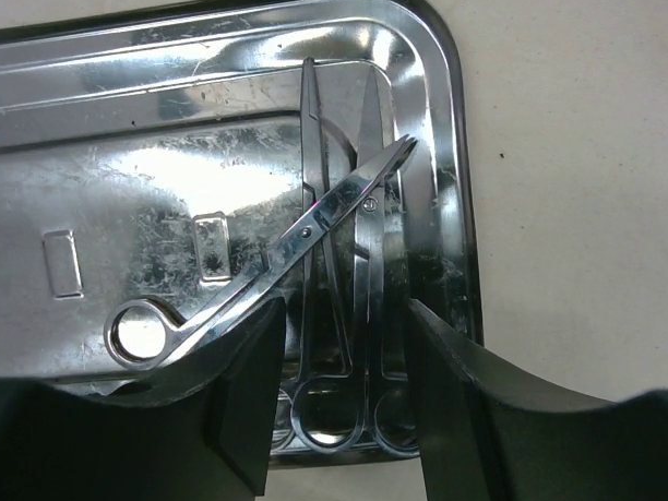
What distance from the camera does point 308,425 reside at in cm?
15.5

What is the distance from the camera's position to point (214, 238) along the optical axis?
0.16 m

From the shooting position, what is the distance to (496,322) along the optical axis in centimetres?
15.5

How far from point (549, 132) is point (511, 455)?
0.414 ft

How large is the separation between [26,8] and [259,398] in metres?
0.17

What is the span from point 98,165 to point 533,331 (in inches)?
6.74

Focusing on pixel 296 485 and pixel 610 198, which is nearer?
pixel 610 198

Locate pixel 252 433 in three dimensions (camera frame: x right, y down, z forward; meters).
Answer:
(-0.019, 0.042, 0.098)

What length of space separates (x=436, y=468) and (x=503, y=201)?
0.10m

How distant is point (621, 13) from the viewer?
0.14m

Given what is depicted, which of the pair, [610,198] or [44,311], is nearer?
[610,198]

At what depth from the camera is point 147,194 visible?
0.16m

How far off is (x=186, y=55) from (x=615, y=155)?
6.11 inches

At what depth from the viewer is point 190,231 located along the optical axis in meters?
0.16

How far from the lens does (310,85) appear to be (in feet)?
0.49

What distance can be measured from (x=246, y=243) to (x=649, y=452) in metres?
0.14

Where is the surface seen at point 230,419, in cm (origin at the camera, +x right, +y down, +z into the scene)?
(-1.9, 3.2, 8.0)

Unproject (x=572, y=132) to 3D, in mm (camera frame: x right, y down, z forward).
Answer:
(83, -41, 146)

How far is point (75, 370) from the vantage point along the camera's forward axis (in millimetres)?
168

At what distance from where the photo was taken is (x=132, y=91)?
158 millimetres
